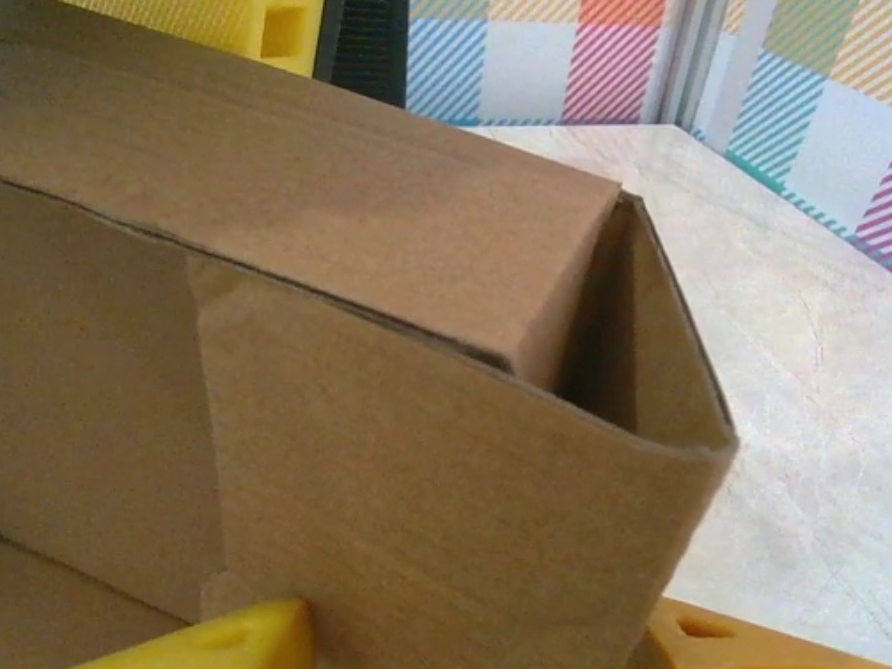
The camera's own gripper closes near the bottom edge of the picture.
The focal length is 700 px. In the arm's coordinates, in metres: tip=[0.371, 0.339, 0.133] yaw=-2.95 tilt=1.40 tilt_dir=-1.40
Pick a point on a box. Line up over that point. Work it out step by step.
Box: at (327, 346)
Spot straight below the gripper: (465, 638)
Error right in the picture ~ -0.018 m
Error up in the picture ~ 0.000 m
Picture right, in the arm's axes = (cos(yaw), sin(yaw)) = (cos(-2.95), sin(-2.95)) = (-0.982, -0.190)
Picture up, in the arm's axes = (-sin(yaw), cos(yaw)) = (0.190, -0.982)
Move = error right * picture right + error up * picture up = -0.018 * (-0.982, -0.190) + 0.000 * (0.190, -0.982) = (0.018, 0.003) m
New position = tip + move = (0.371, 0.339) + (0.018, 0.003) = (0.389, 0.342) m
Distance to move = sqrt(0.018**2 + 0.003**2) = 0.018 m
Lined up before moving (within 0.02 m)? 0.018 < 0.02, so yes
